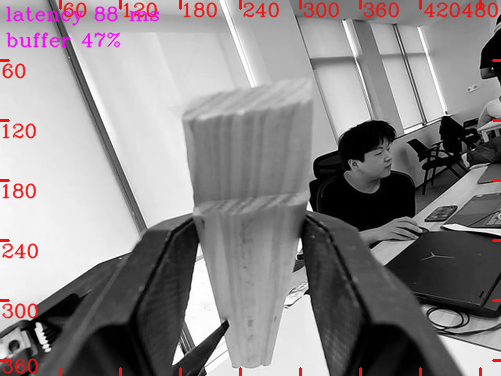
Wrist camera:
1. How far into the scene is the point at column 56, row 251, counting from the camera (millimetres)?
~1142 millimeters
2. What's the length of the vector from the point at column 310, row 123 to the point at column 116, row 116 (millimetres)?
~1588 millimeters
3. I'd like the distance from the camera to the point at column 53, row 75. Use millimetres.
~1224 millimeters
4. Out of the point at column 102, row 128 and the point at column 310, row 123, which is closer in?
The point at column 310, row 123
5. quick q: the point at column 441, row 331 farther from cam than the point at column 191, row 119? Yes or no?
Yes
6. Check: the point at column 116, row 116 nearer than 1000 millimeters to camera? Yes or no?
No
